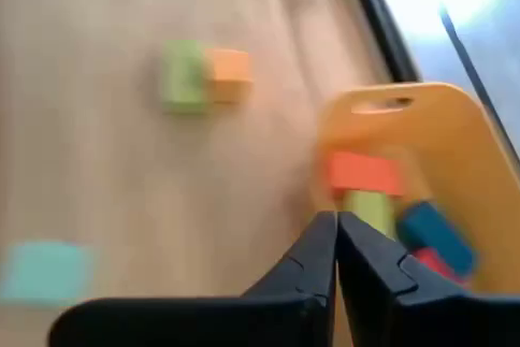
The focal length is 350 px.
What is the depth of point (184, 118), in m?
0.260
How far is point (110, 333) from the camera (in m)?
0.036
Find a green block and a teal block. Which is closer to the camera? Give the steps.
Green block: pixel (370, 203), depth ~ 24.5 cm
Teal block: pixel (45, 268), depth ~ 17.1 cm
Comparison: 17.1 < 24.5
Closer: teal block
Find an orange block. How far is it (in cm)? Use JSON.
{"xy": [362, 173], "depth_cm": 25.7}
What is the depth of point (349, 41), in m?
0.353
